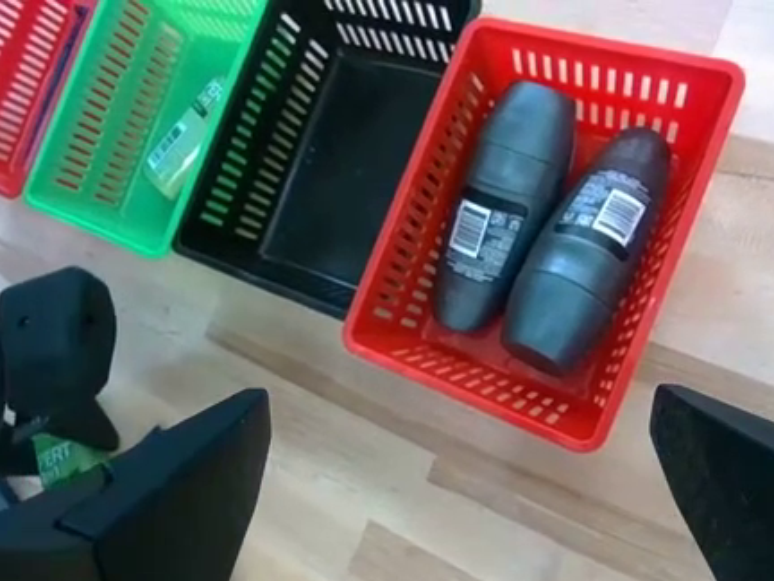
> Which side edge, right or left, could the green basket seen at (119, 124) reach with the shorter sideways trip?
left
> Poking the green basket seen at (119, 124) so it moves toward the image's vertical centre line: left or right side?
left
